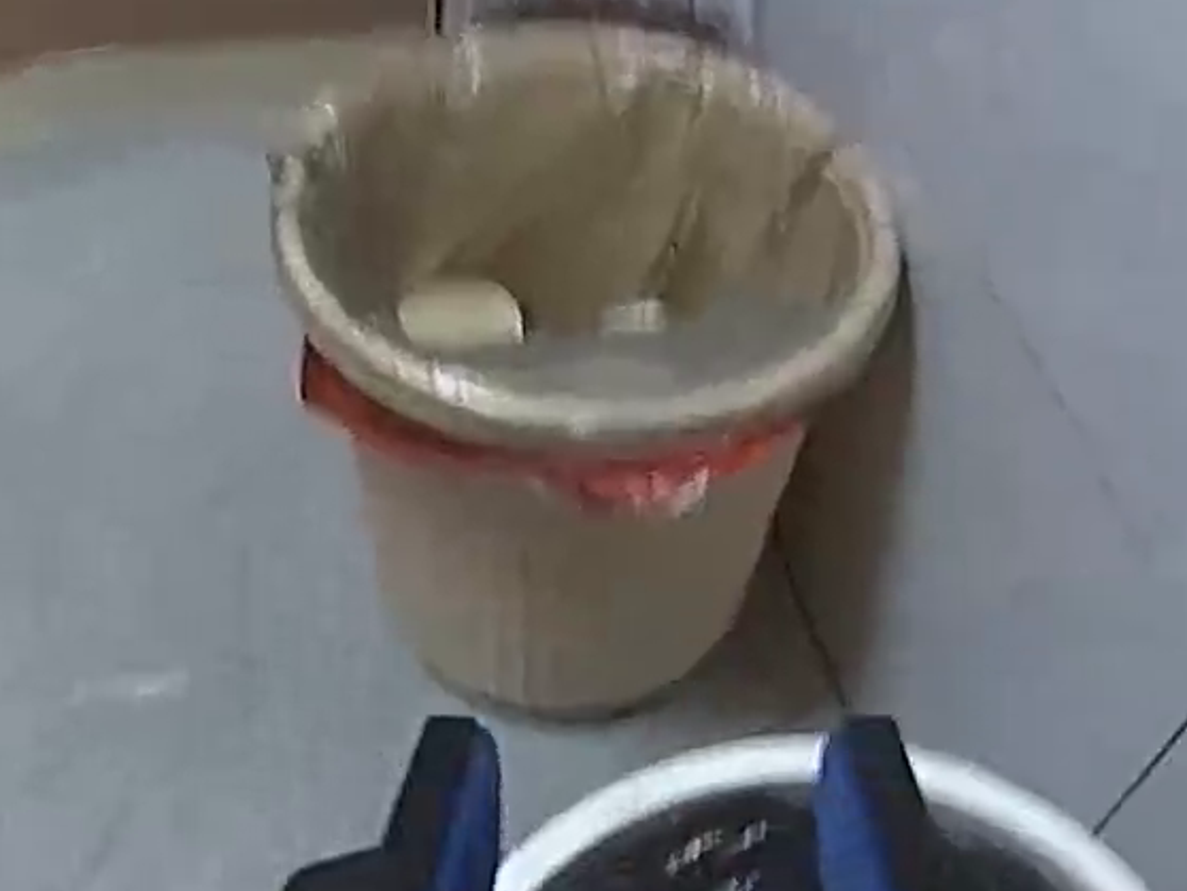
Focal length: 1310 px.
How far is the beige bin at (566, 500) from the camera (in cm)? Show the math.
Real span ≈ 24.8 cm
Opposite edges: (356, 441), (896, 238)
Apparent span = √((896 − 356)² + (441 − 238)²) = 577 px
Distance = focal length × real span ÷ apparent span = 1310 × 24.8 ÷ 577 = 56.3 cm
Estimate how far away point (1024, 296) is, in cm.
49.7
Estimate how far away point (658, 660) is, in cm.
68.5
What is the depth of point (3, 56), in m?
0.921
